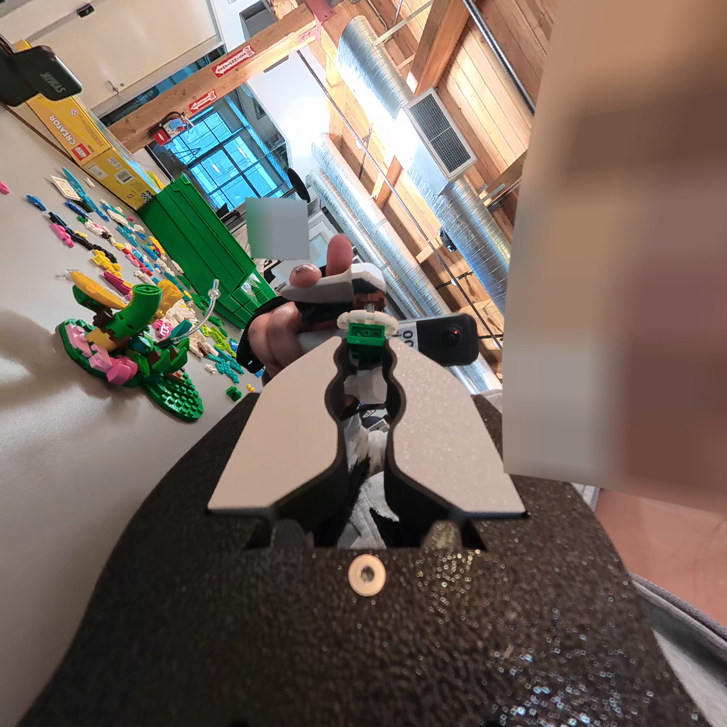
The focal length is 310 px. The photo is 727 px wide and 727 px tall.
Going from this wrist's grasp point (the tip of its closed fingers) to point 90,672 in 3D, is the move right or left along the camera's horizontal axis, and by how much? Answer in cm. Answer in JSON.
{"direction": "left", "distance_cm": 3.9}

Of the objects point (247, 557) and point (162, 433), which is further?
point (162, 433)

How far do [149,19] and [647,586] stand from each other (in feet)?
18.493

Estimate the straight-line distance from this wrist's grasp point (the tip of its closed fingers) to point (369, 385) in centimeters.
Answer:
2.0

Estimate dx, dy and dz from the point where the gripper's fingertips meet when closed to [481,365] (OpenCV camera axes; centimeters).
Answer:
(183.4, 3.6, 461.6)

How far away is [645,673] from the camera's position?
43 millimetres

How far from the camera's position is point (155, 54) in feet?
12.037

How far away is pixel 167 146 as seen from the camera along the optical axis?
183.58 inches

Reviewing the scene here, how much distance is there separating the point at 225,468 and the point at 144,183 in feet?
2.509

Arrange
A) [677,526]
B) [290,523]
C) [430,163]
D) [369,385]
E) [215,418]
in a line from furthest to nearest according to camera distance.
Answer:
[430,163] → [215,418] → [677,526] → [369,385] → [290,523]

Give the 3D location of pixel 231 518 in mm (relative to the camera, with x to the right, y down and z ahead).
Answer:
(-27, 31, 62)

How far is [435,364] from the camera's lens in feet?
0.354

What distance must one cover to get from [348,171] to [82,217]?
17.526 ft

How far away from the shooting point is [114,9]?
3108 mm

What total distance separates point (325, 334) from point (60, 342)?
0.503 feet

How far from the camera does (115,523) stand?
0.427 feet

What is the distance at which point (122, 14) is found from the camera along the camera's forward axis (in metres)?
3.171

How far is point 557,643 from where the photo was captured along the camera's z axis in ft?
0.140

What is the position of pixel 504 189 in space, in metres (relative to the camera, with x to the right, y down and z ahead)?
(1.243, -1.538, 2.696)

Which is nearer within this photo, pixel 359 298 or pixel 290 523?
pixel 290 523

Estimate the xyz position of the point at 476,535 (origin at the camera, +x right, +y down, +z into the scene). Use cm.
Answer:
(2.2, 3.4, 6.0)

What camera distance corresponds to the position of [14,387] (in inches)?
5.22

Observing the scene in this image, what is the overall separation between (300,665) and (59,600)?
0.109 metres

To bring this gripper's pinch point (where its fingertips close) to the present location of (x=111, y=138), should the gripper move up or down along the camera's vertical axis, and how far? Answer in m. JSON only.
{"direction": "up", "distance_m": 0.401}

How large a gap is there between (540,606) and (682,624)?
15.2 cm

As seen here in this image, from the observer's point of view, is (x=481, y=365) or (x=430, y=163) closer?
(x=430, y=163)

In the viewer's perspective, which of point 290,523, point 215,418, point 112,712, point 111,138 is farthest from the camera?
point 111,138
